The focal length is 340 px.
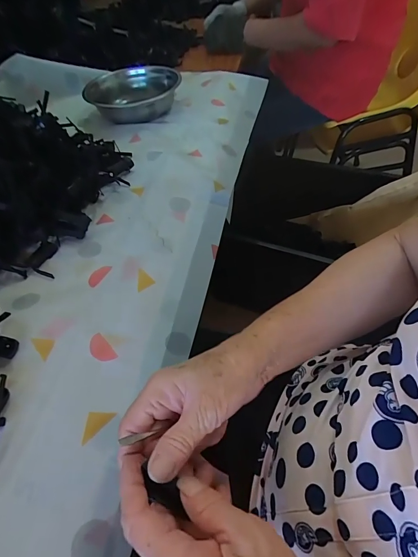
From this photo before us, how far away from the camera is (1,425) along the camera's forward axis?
0.325m

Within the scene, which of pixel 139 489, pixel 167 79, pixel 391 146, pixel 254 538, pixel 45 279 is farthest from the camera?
pixel 391 146

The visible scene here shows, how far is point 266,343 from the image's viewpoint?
27.4 cm

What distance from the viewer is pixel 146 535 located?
0.621ft

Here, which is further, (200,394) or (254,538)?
(200,394)

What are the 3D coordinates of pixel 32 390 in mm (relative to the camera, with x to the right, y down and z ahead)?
(-181, 115, 349)

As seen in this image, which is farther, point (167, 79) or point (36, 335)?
point (167, 79)

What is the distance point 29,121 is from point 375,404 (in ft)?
1.941

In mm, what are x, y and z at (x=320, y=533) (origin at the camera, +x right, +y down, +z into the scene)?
(79, 179, 239)

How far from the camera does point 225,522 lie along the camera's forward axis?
0.637ft

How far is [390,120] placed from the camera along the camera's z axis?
3.324 feet

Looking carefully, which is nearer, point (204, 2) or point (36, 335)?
point (36, 335)

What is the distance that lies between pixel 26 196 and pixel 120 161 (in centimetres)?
18.9

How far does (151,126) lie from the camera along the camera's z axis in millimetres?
678

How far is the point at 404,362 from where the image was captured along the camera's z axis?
0.245m

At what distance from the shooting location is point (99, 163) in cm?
58.5

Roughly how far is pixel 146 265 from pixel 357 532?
0.333 metres

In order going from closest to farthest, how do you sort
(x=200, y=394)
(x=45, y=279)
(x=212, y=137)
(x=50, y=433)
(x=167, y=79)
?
1. (x=200, y=394)
2. (x=50, y=433)
3. (x=45, y=279)
4. (x=212, y=137)
5. (x=167, y=79)

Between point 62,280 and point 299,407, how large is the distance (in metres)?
0.325

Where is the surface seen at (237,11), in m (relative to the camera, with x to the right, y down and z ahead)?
(0.088, -0.829, 1.052)

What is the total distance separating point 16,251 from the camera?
46.2 cm

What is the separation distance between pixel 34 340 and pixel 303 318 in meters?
0.295

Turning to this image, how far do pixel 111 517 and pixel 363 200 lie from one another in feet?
3.181
